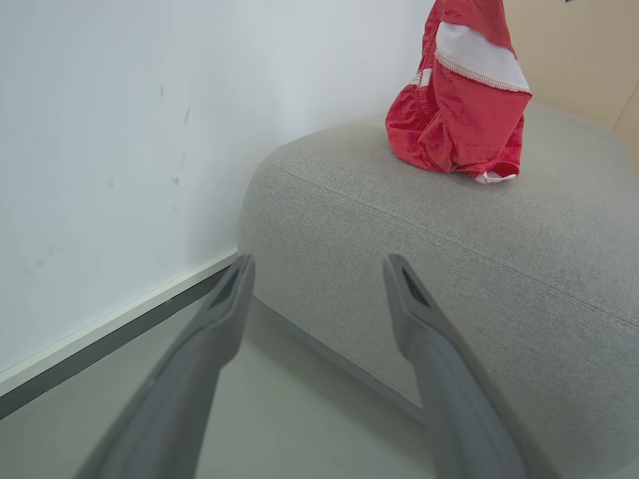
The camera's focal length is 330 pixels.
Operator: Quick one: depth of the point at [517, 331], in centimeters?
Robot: That's 30.6 centimeters.
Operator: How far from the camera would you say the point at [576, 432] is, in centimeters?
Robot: Roughly 29.7 centimeters.
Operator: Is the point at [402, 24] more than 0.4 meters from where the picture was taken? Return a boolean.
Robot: true
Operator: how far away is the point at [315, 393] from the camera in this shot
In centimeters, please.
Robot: It's roughly 50.7 centimeters from the lens.
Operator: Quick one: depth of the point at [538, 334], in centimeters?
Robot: The camera is 29.9 centimeters from the point at [538, 334].
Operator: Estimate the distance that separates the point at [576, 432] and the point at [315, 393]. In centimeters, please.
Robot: 33.9 centimeters
